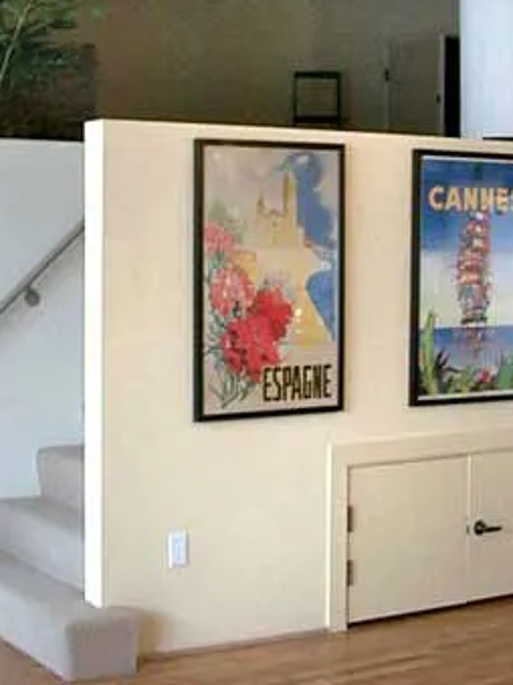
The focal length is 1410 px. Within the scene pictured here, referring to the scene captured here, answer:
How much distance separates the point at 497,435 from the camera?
578 cm

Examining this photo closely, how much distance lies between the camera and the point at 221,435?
5026 mm

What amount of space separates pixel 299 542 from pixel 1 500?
1290 mm

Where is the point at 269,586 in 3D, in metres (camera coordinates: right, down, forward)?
(0.05, 0.89, 5.18)

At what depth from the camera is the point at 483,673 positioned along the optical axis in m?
4.86

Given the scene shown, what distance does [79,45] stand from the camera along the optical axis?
9730 millimetres

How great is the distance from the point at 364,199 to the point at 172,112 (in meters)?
5.26

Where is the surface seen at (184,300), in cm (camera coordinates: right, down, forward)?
(-25, -15, 492)

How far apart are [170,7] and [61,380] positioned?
16.9 feet

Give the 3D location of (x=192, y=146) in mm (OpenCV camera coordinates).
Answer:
(-221, -681, 4897)

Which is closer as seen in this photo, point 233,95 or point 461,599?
point 461,599

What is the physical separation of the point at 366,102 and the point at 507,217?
455 cm

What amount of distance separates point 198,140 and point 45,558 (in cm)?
166

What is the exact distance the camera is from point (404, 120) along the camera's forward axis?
31.9 feet

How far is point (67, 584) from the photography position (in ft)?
16.8

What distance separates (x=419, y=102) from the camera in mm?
9465

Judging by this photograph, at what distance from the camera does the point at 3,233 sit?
568cm

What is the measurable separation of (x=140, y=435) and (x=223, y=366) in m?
0.39

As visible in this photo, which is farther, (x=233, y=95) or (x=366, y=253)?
(x=233, y=95)

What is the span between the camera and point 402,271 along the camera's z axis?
548 centimetres

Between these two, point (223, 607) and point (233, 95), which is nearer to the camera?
point (223, 607)
